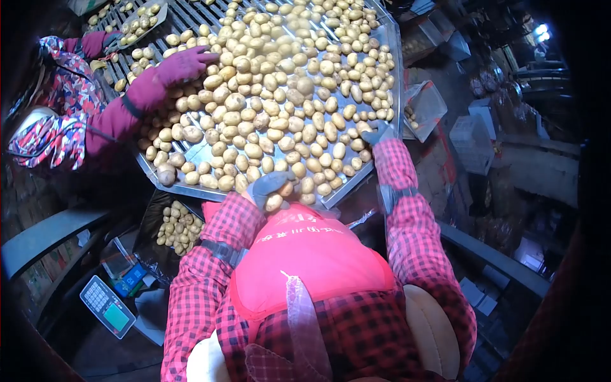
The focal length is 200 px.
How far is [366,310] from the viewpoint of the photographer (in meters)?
0.143

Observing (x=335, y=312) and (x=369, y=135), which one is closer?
(x=335, y=312)

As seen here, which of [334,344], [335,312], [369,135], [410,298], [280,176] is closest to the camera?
[334,344]

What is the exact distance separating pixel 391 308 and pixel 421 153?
167.7 centimetres

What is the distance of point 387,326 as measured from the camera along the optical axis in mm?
126

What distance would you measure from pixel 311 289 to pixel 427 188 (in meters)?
1.777

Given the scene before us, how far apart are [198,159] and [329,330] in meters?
0.544

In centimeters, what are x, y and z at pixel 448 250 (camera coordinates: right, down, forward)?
(179.3, 71.4, 166.9)

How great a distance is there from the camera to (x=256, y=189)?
42.8 centimetres

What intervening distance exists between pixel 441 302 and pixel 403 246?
161 millimetres

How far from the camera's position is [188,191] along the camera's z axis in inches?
19.49

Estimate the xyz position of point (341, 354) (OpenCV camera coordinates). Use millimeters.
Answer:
(37, 129, 109)

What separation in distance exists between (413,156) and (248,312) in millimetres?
1672

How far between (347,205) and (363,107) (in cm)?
78.4

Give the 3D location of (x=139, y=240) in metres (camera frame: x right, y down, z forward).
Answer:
(-0.673, 0.224, 0.631)

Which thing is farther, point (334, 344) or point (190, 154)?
point (190, 154)

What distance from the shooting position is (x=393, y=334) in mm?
116

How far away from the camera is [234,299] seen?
0.703ft

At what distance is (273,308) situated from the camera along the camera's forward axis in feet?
0.570

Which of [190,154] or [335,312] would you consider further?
[190,154]

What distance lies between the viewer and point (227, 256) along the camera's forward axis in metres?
0.373

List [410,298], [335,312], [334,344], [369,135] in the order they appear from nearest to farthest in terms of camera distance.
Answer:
1. [334,344]
2. [335,312]
3. [410,298]
4. [369,135]

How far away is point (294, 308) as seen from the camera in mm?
146
